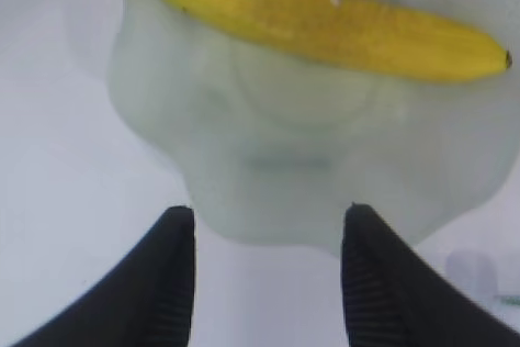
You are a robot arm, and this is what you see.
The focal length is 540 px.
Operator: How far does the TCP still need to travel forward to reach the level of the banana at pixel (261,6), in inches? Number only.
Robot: 7.0
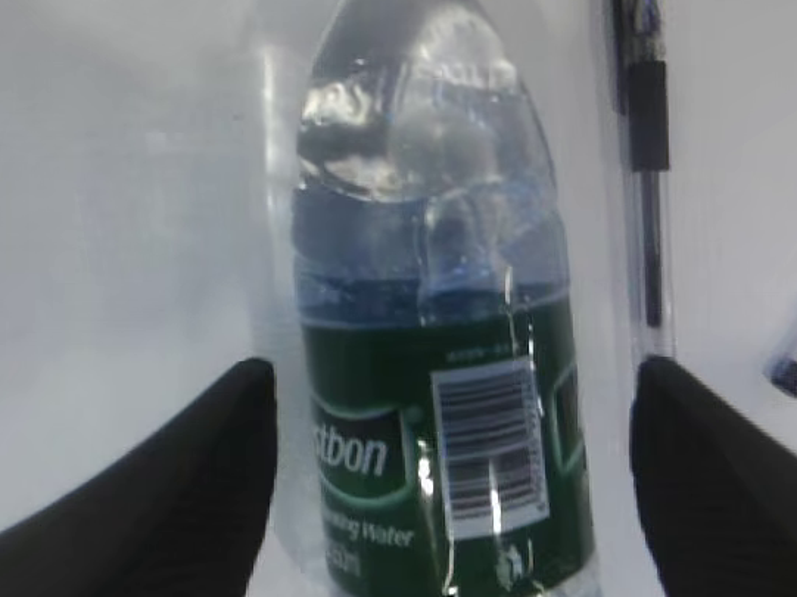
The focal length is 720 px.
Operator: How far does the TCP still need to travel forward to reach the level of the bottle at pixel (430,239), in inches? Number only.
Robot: 1.0
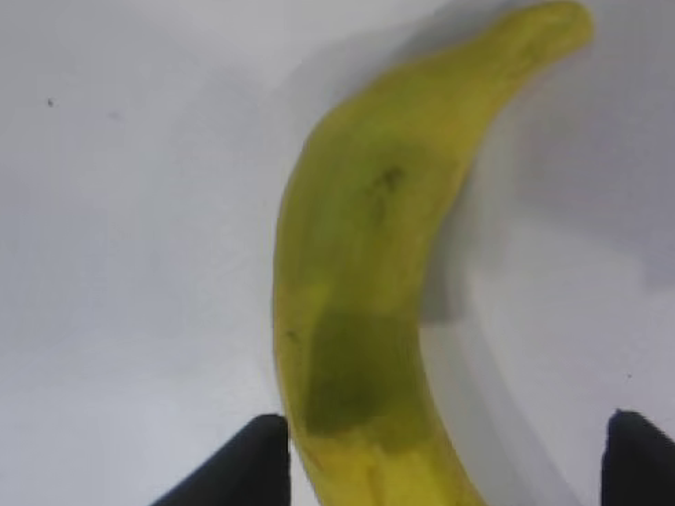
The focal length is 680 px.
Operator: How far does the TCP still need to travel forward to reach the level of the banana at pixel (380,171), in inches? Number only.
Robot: 1.2
